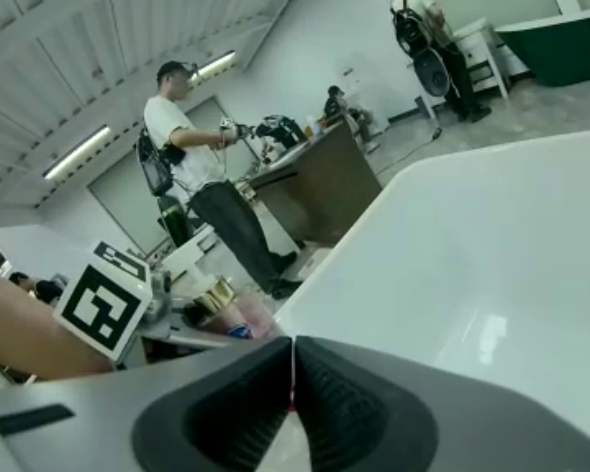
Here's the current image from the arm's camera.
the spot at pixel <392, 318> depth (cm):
68.5
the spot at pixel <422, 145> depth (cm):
234.3
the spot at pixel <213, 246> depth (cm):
470.9
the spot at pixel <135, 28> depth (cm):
200.0
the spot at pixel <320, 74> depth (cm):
392.1
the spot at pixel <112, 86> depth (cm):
268.5
